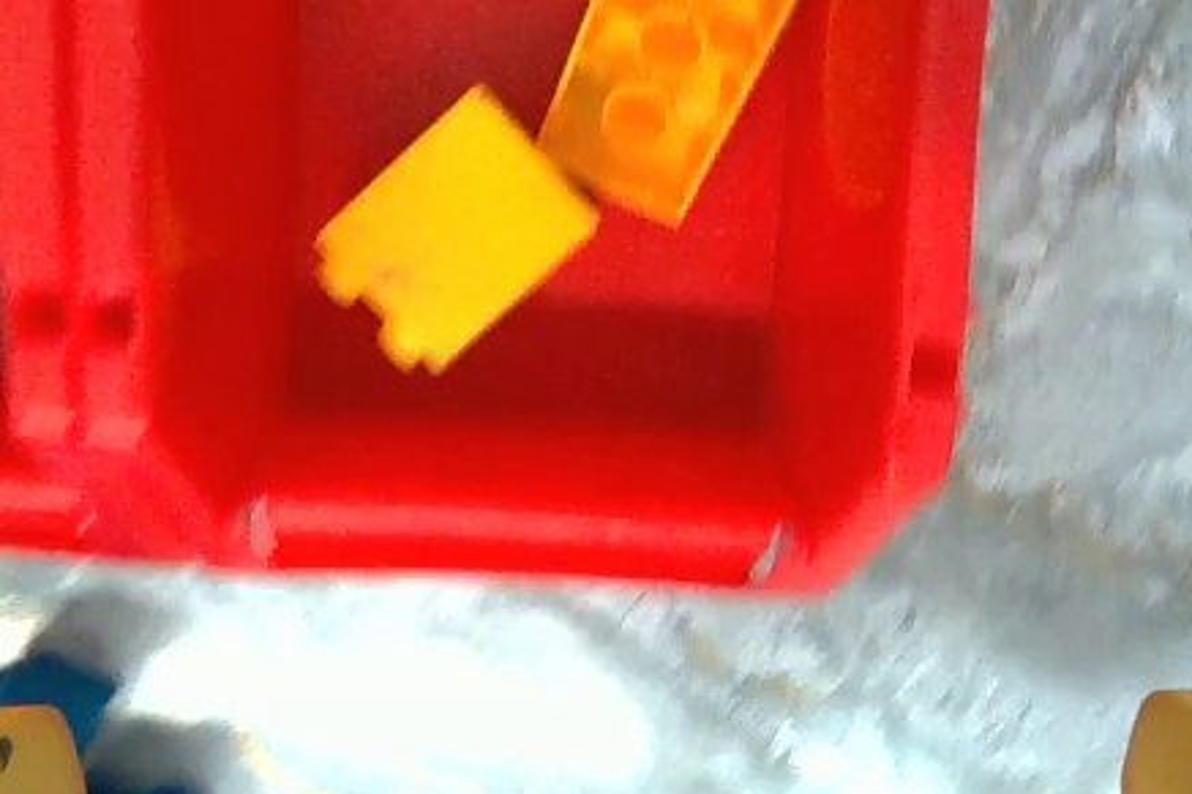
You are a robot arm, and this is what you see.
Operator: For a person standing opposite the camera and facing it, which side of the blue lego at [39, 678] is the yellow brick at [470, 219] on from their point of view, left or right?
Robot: Left.
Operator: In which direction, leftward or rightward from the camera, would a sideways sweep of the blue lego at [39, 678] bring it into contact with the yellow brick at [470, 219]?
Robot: Rightward.
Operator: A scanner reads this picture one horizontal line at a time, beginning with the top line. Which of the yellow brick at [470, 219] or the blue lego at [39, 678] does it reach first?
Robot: The yellow brick.
